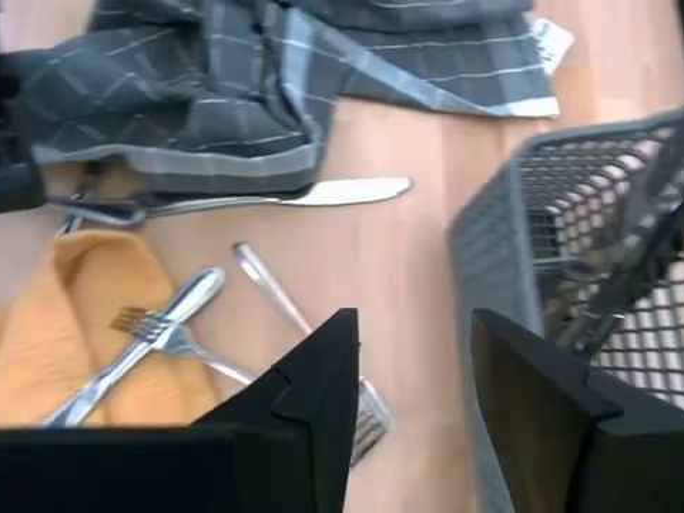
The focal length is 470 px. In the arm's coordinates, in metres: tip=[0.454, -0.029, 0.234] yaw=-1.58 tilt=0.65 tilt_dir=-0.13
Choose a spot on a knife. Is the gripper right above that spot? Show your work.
Knife: pixel (302, 195)
Going straight down, the gripper lands at: (358, 371)
Error right in the picture ≈ -0.044 m
Error up in the picture ≈ 0.129 m
Picture right, in the arm's axes = (cos(yaw), sin(yaw)) = (cos(-1.58), sin(-1.58)) = (-0.009, -1.000)
Picture up, in the arm's axes = (-sin(yaw), cos(yaw)) = (1.000, -0.009)
Move = error right × picture right + error up × picture up = -0.044 × (-0.009, -1.000) + 0.129 × (1.000, -0.009) = (0.129, 0.043) m
Goal = tip + move = (0.454, -0.029) + (0.129, 0.043) = (0.583, 0.014) m
Length of the move = √(0.129² + 0.043²) = 0.136 m
Lined up (within 0.02 m)? 0.136 ≥ 0.02, so no
